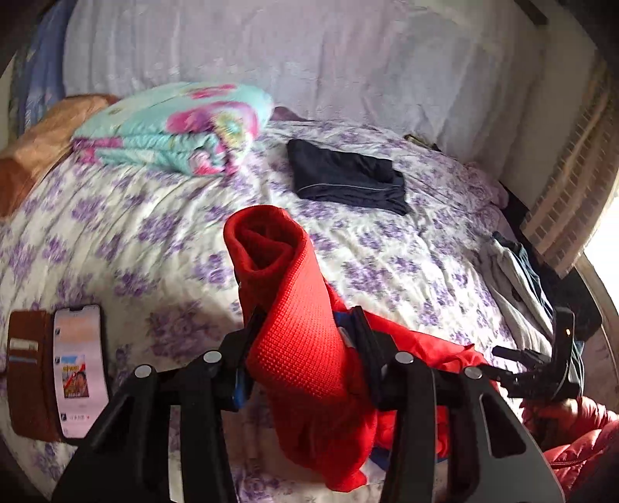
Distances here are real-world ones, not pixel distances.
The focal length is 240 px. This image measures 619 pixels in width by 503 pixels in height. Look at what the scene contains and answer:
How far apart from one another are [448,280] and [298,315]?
423 mm

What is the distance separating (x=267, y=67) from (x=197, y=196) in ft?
1.775

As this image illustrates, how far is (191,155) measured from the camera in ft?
1.194

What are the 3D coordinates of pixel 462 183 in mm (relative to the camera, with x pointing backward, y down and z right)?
(-734, -267, 592)

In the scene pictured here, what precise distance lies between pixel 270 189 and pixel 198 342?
306 millimetres

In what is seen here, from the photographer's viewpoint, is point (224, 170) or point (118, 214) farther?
point (224, 170)

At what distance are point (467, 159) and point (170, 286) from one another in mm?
1038

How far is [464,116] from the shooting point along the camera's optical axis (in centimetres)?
62.1

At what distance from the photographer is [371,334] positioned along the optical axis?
0.090m

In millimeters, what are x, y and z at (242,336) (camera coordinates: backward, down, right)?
(-88, 33, -26)

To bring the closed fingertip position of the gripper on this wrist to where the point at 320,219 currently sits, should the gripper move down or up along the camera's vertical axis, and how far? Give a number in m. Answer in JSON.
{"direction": "up", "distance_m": 0.094}

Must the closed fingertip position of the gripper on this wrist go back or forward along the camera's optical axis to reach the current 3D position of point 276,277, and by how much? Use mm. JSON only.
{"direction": "back", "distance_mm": 26}

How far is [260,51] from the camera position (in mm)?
520

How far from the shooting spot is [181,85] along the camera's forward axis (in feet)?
1.648

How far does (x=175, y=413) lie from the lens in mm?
145

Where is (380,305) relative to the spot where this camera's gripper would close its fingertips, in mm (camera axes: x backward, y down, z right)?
(-179, 37, 100)

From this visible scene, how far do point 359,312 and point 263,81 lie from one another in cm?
77.0

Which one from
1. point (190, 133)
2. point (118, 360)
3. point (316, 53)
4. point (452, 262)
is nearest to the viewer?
point (118, 360)

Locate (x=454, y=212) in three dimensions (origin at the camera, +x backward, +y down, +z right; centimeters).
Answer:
(-63.8, -13.0, 46.4)

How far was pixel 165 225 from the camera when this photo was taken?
0.286 metres

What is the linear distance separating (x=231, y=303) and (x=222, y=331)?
0.119 ft

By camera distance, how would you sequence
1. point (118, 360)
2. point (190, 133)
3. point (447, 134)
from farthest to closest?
point (447, 134), point (190, 133), point (118, 360)

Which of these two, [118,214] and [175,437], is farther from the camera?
[118,214]

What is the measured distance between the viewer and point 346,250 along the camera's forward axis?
372 millimetres

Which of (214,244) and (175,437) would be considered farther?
(214,244)

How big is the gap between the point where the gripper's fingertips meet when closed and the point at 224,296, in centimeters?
14.5

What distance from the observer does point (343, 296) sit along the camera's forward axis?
1.000 ft
